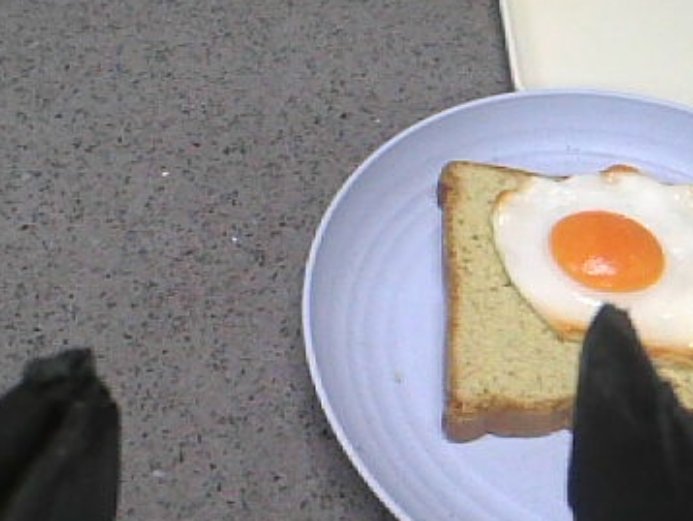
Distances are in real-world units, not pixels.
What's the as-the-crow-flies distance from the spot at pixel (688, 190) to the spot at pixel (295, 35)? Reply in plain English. distance from the spot at pixel (688, 190) to the spot at pixel (295, 35) is roughly 20.6 cm
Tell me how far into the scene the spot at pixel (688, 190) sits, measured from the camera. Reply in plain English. The distance between the camera and the spot at pixel (688, 190) comes out to 36.2 cm.
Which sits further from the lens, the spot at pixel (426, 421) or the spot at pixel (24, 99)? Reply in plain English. For the spot at pixel (24, 99) versus the spot at pixel (426, 421), the deeper object is the spot at pixel (24, 99).
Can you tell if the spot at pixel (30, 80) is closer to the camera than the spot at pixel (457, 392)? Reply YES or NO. NO
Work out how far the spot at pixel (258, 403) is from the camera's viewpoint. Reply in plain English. The spot at pixel (258, 403) is at a depth of 34.0 cm.
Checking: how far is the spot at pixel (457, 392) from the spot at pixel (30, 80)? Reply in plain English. Taking depth into account, the spot at pixel (457, 392) and the spot at pixel (30, 80) are 25.7 cm apart.
